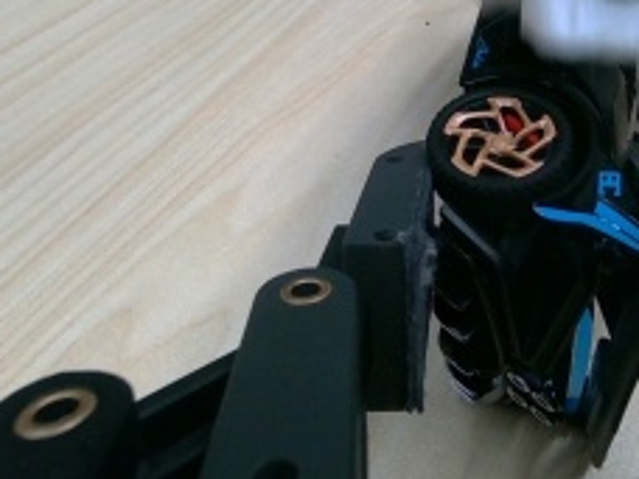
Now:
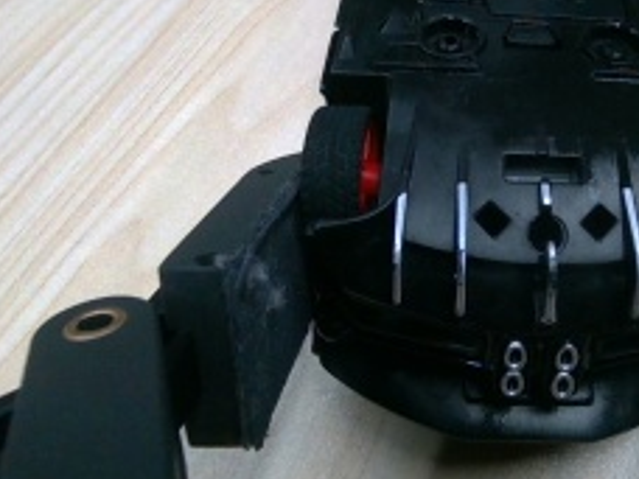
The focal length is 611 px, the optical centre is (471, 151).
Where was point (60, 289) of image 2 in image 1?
[46, 368]
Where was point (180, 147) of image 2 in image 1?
[179, 241]
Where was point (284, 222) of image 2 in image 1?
on the gripper
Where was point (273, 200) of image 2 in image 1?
on the gripper
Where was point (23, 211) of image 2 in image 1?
[22, 288]
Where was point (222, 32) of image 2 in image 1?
[231, 138]
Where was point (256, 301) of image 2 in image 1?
on the gripper
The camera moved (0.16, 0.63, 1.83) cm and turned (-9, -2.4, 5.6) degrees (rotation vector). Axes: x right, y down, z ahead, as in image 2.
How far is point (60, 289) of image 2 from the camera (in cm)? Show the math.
In image 1: (46, 368)
Lens distortion: small
Corrected for the turn = (46, 368) rotated by (9, 2.4, -5.6) degrees = (118, 297)
Disparity in x = 118 - 60 = 58 px
Pixels from centre = 118 - 471 = -353 px
Depth = (focal length * move right - pixels from centre * move ahead) / disparity = (611 * 0.16 - (-353) * 1.83) / 58 = (97.76 - (-645.99)) / 58 = 743.75 / 58 = 12.8 cm
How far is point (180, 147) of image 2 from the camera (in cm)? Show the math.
In image 1: (179, 241)
Lens distortion: small
Corrected for the turn = (179, 241) rotated by (9, 2.4, -5.6) degrees = (219, 170)
Disparity in x = 219 - 180 = 39 px
Pixels from centre = 219 - 471 = -252 px
Depth = (focal length * move right - pixels from centre * move ahead) / disparity = (611 * 0.16 - (-252) * 1.83) / 39 = (97.76 - (-461.16)) / 39 = 558.92 / 39 = 14.3 cm
